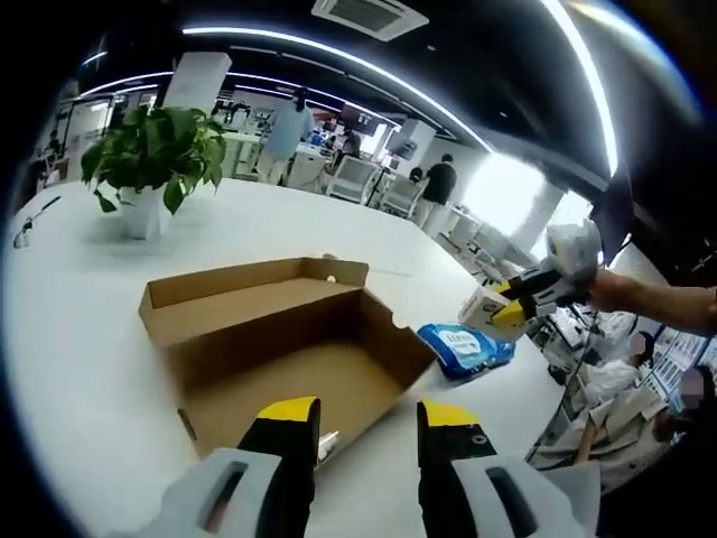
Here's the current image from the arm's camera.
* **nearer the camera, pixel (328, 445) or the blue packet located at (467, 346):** Pixel (328, 445)
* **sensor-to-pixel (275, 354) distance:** 0.3 meters
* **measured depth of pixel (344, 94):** 4.4 meters
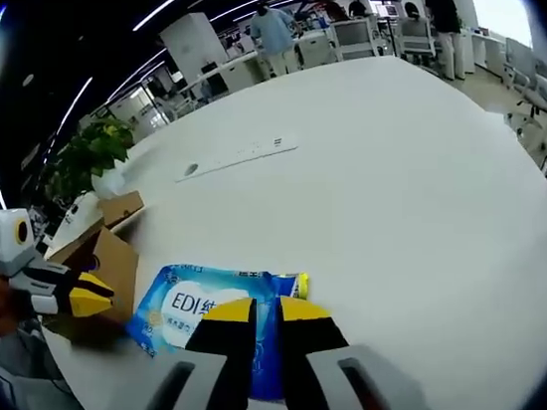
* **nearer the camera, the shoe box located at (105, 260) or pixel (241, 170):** The shoe box located at (105, 260)
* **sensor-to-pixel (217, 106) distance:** 0.8 meters
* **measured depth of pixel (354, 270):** 0.2 meters
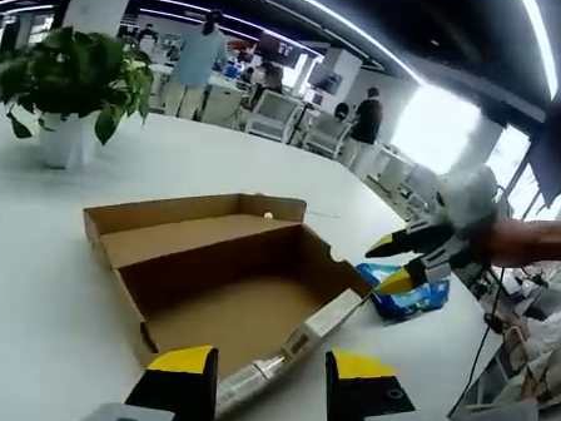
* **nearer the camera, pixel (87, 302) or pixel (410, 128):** Pixel (87, 302)
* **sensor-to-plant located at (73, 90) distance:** 0.3 meters
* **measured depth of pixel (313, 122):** 3.2 meters
